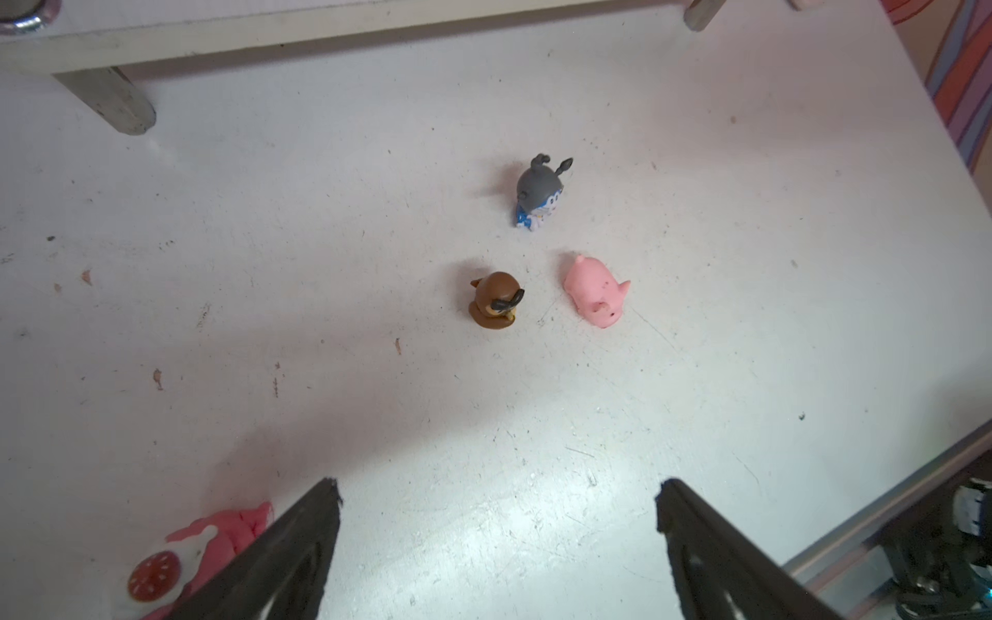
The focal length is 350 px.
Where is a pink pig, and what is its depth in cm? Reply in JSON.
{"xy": [594, 289], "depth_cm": 22.7}
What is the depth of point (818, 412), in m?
0.279
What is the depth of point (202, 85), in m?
0.218
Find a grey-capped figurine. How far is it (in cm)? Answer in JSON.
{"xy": [539, 186], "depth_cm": 21.6}
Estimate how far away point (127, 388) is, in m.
0.178
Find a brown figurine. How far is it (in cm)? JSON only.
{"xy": [497, 289], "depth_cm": 19.3}
